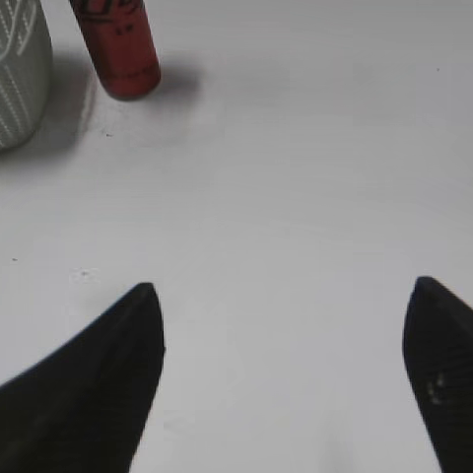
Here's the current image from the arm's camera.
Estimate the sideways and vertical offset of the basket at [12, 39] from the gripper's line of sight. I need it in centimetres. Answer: 21.1 to the left, 4.3 up
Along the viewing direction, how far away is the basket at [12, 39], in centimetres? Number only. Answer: 38.5
